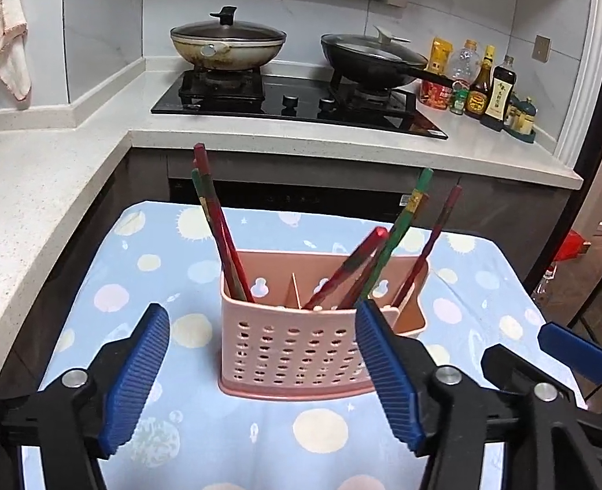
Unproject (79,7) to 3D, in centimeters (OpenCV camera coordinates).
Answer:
(-46.8, -50.7, 52.8)

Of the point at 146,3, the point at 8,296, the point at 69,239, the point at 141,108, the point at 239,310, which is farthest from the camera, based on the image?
the point at 146,3

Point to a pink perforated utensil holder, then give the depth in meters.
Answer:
(294, 346), 0.282 meters

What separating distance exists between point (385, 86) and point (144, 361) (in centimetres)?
99.3

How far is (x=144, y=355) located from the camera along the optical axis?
94mm

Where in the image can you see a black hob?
(300, 103)

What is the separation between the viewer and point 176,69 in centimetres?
107.8

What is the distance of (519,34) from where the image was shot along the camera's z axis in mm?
1063

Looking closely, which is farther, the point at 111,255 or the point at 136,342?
the point at 111,255

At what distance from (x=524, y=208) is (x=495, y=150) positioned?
8.04 inches

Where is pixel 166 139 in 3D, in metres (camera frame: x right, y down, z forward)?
(-0.276, -0.216, 0.674)

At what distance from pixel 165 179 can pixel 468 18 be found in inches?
49.39

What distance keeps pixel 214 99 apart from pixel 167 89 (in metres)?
0.170

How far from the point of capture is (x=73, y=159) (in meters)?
0.525

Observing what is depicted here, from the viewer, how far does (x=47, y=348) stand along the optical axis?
0.381 metres

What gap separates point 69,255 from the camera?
1.390 ft

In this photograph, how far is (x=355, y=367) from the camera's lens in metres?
0.320

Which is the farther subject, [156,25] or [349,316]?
[156,25]

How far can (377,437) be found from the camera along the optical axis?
31.8cm
